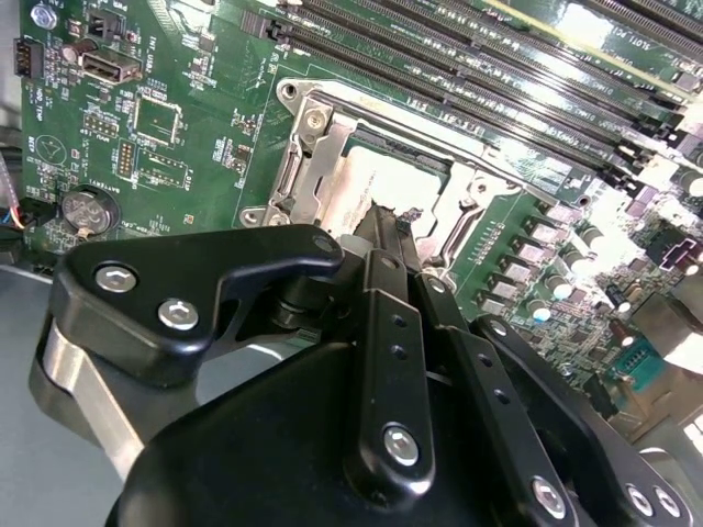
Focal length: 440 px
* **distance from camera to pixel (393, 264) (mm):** 126
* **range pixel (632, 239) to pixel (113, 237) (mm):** 230
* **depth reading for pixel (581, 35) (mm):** 146
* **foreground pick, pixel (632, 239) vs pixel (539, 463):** pixel (539, 463)
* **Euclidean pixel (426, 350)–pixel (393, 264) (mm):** 30
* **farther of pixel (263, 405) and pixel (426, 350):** pixel (426, 350)
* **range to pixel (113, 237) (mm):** 197
